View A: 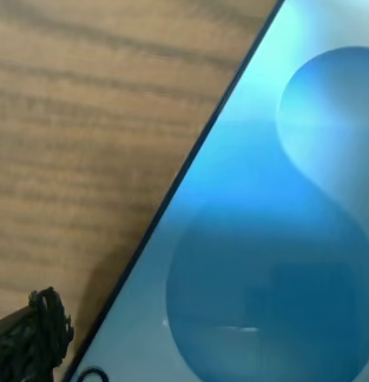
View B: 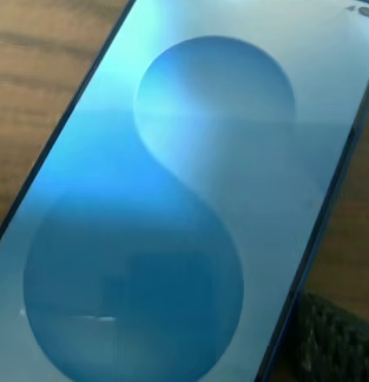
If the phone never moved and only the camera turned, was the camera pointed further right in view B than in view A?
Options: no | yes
yes
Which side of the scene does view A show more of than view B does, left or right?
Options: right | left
left
